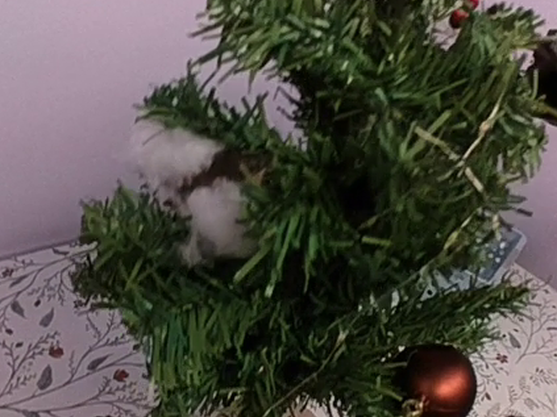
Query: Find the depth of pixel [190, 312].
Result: 15.0 centimeters
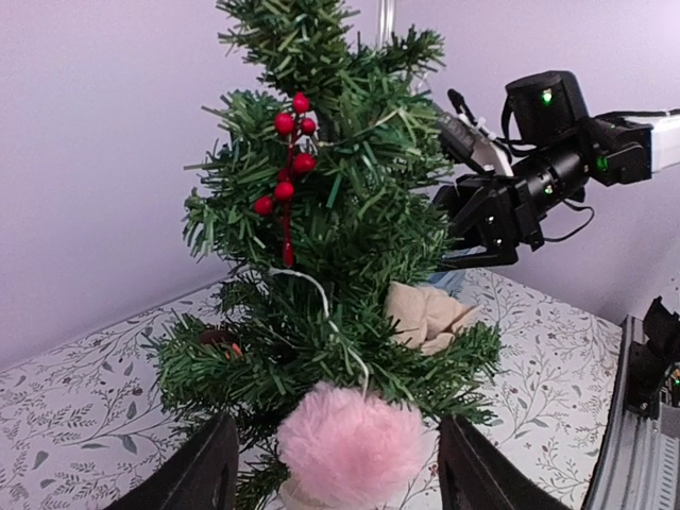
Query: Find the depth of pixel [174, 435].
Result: 37.4 centimeters
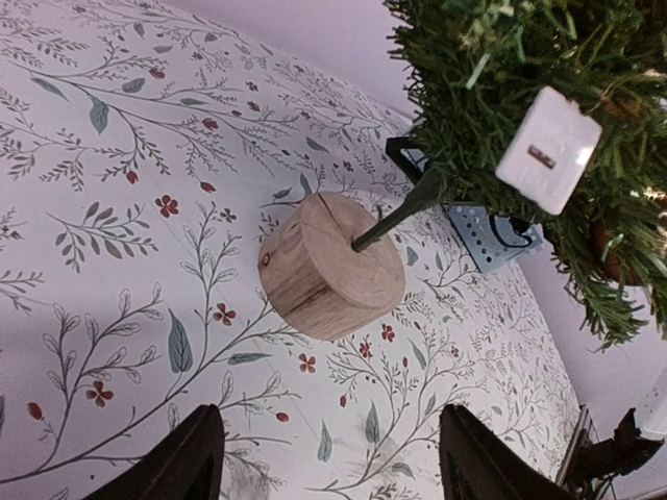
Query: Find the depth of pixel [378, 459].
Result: 21.1 centimeters
